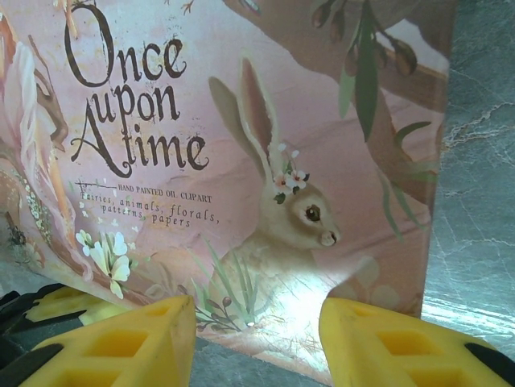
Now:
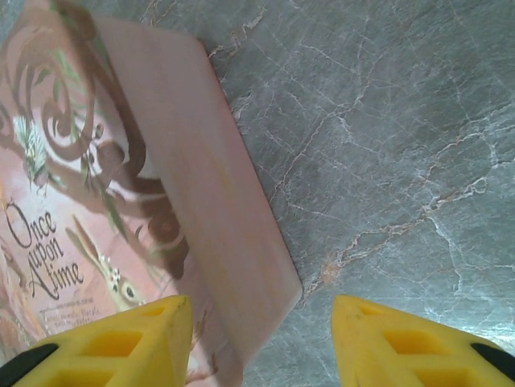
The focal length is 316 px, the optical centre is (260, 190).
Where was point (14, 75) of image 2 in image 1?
out of view
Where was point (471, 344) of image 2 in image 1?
on the gripper
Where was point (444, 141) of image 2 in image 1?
out of view
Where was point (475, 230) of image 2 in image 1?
out of view
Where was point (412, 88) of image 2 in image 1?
out of view
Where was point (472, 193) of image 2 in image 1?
out of view
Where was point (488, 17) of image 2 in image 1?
out of view
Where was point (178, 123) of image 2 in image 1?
out of view
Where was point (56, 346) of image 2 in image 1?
on the gripper
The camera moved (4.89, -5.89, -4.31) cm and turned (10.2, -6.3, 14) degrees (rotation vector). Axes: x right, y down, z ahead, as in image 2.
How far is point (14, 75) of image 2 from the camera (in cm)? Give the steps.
In image 1: out of view, so can't triangulate
Depth by eye ≈ 13.3 cm
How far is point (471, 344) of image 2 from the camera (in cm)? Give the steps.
In image 1: it moves with the camera, so can't triangulate
Depth by eye ≈ 6.3 cm
